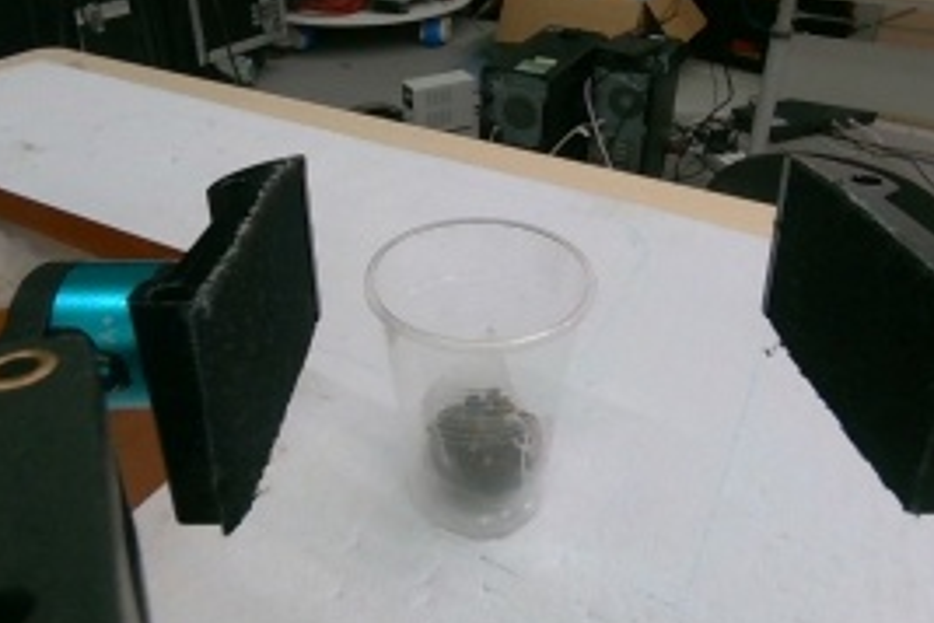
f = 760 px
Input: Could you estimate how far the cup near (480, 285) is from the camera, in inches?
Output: 10.3 in or so.
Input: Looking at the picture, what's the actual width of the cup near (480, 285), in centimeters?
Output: About 5.5 cm across.
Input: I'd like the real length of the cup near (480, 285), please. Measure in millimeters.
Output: 104 mm.
